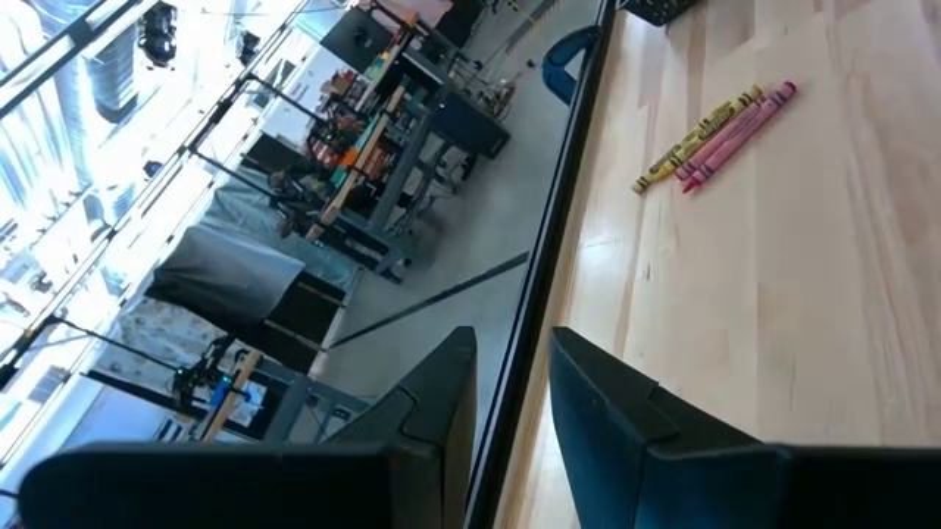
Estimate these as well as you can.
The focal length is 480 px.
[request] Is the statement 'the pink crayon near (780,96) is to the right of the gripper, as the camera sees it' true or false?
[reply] true
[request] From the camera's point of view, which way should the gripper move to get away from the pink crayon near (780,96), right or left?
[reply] left
